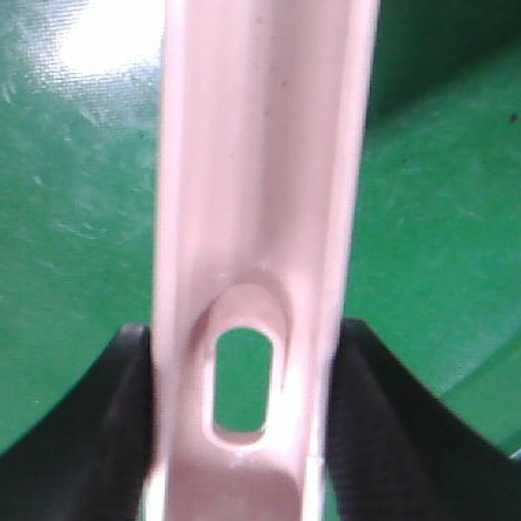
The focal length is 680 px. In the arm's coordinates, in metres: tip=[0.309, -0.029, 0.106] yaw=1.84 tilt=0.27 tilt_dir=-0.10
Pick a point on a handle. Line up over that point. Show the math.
Handle: at (259, 173)
Going straight down, the gripper lands at: (244, 337)
Error right in the picture ~ 0.001 m
Error up in the picture ~ 0.029 m
Picture right, in the arm's axes = (cos(yaw), sin(yaw)) = (cos(1.84), sin(1.84)) = (-0.266, 0.964)
Picture up, in the arm's axes = (-sin(yaw), cos(yaw)) = (-0.964, -0.266)
Move = error right * picture right + error up * picture up = 0.001 * (-0.266, 0.964) + 0.029 * (-0.964, -0.266) = (-0.028, -0.007) m
Target = tip + move = (0.309, -0.029) + (-0.028, -0.007) = (0.281, -0.036) m
Length of the move = sqrt((-0.028)**2 + (-0.007)**2) = 0.029 m
Lined up to begin with (within 0.02 m)? 0.029 >= 0.02, so no
